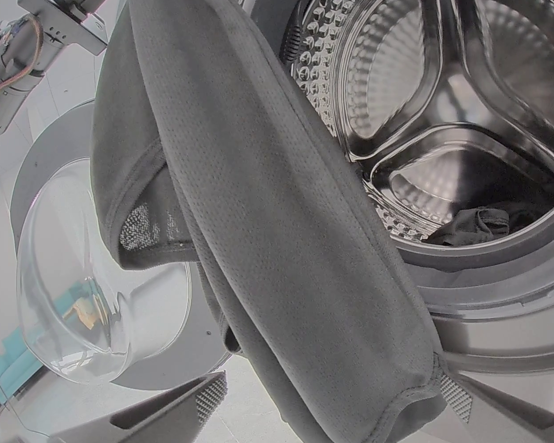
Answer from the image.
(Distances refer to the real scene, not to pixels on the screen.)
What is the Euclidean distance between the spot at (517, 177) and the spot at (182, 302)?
The distance is about 21.1 inches.

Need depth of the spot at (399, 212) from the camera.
Its depth is about 17.7 inches.

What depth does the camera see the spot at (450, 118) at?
Somewhere near 11.3 inches.

